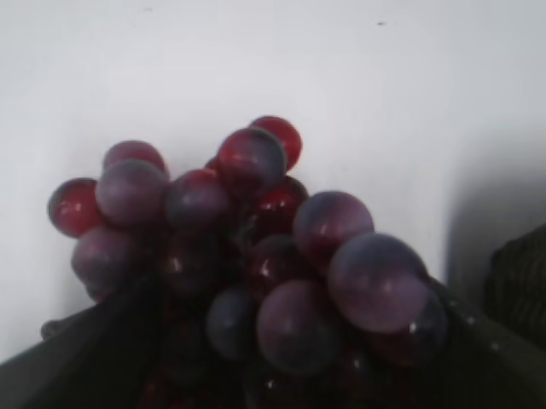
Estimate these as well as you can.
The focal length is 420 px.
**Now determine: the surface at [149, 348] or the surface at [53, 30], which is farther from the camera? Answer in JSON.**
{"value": "surface at [53, 30]"}

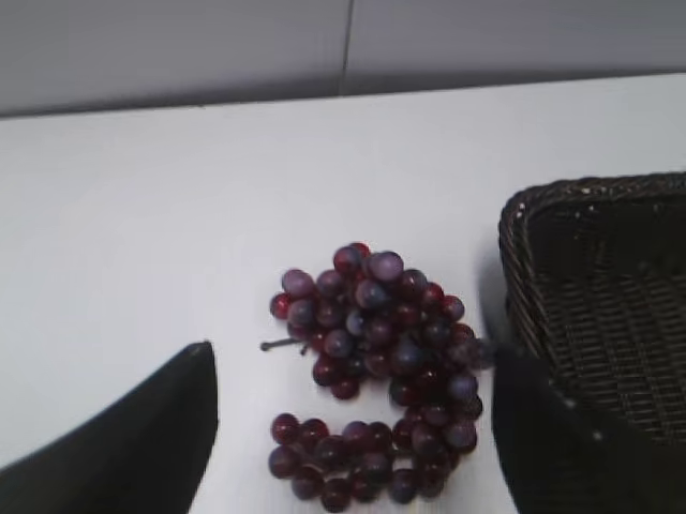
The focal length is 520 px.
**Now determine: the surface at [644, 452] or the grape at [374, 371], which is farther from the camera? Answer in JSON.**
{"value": "grape at [374, 371]"}

